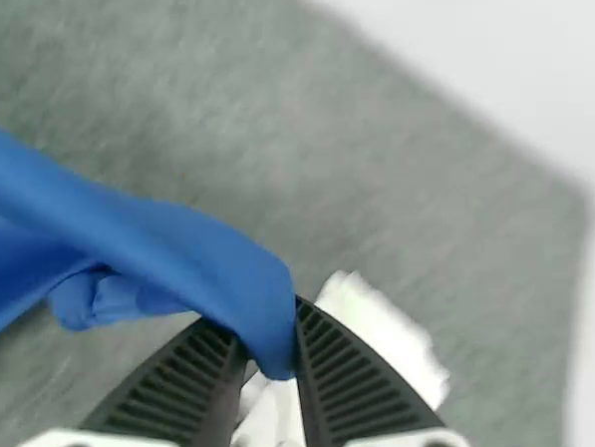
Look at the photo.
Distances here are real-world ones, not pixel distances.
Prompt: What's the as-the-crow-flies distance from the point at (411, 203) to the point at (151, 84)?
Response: Close to 10.7 inches.

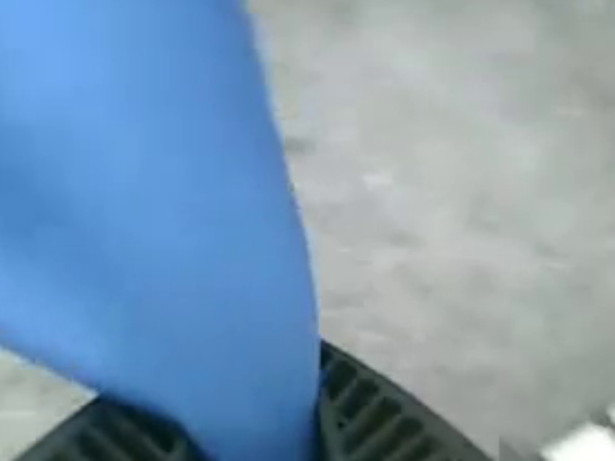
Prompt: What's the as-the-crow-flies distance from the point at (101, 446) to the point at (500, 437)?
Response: Close to 7.7 inches.

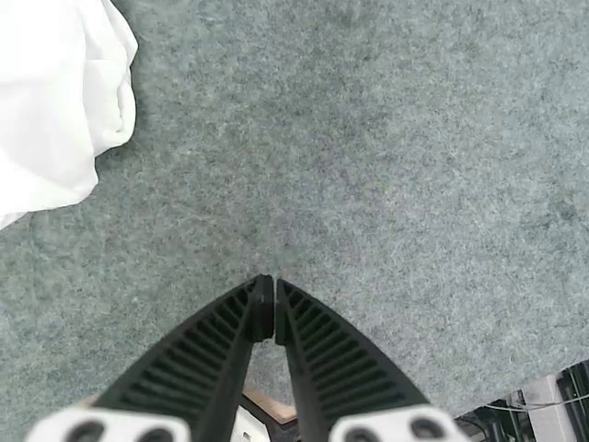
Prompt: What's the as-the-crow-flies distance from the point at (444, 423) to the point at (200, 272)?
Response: Close to 7.1 inches.

